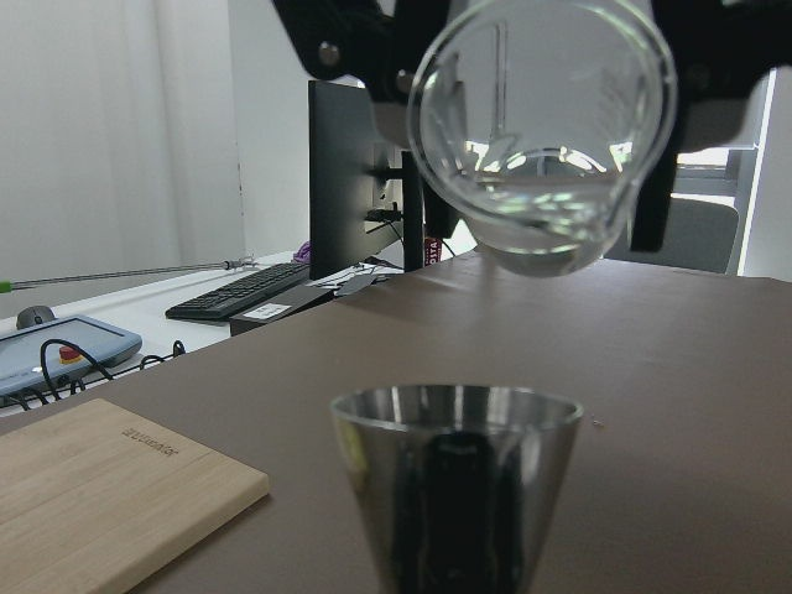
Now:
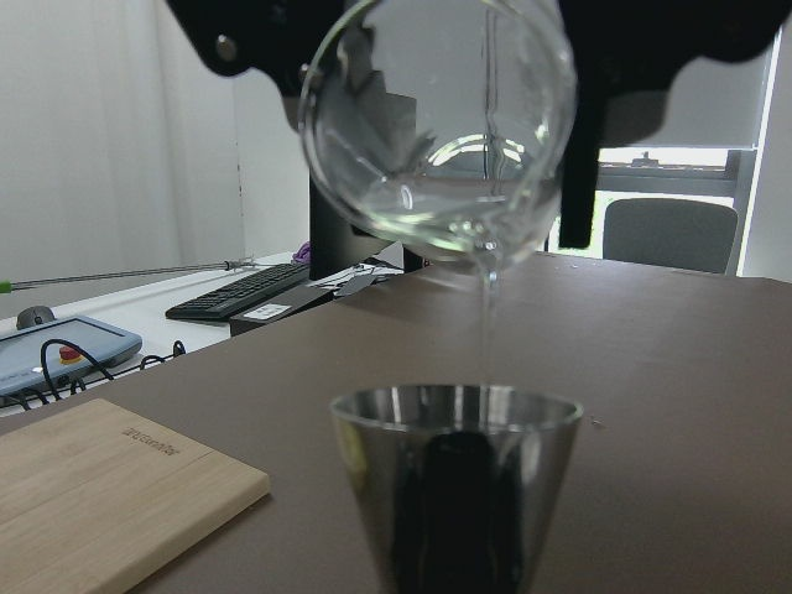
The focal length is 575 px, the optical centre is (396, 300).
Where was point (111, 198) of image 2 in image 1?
[111, 198]
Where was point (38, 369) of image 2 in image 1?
[38, 369]
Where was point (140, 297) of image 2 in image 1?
[140, 297]
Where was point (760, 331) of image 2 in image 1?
[760, 330]
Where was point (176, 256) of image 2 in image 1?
[176, 256]
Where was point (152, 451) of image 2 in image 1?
[152, 451]
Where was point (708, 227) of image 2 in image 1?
[708, 226]
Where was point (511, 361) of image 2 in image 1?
[511, 361]
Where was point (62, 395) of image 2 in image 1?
[62, 395]
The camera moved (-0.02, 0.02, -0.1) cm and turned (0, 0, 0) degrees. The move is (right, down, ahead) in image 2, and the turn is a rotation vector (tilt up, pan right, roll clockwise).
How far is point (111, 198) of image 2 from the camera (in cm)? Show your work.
Match in image 1: (111, 198)
Lens distortion: small
Corrected for the turn = (111, 198) rotated by (0, 0, 0) degrees = (111, 198)
Disparity in x = 111 - 111 = 0 px, too small to triangulate
Depth by eye ≈ 260.8 cm
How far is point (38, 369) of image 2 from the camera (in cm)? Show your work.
Match in image 1: (38, 369)
Lens distortion: small
Corrected for the turn = (38, 369) rotated by (0, 0, 0) degrees = (38, 369)
Disparity in x = 38 - 38 = 0 px, too small to triangulate
Depth by eye ≈ 86.5 cm
